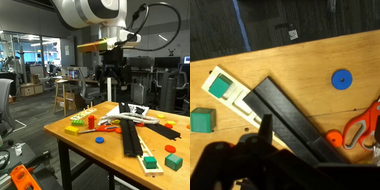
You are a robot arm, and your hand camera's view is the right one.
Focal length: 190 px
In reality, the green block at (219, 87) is 0.03 m wide.
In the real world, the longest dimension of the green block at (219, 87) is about 0.04 m.
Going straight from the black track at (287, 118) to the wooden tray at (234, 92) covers 0.11 m.
